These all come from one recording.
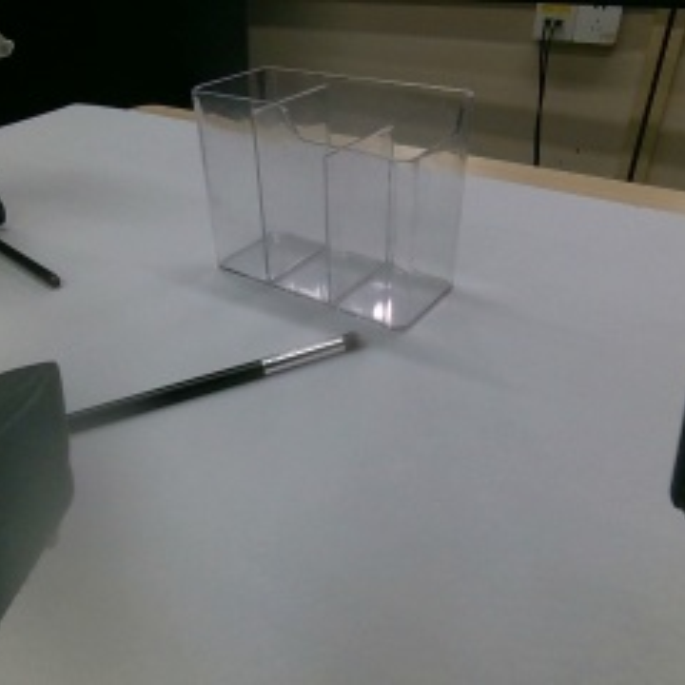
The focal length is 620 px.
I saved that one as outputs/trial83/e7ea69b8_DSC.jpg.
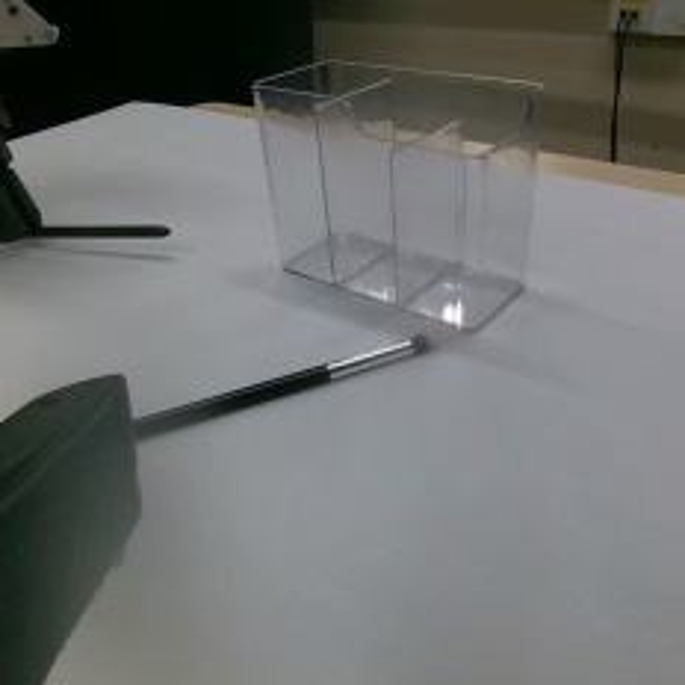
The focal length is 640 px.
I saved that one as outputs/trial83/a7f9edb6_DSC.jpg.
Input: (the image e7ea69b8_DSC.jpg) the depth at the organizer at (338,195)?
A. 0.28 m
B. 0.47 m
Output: A
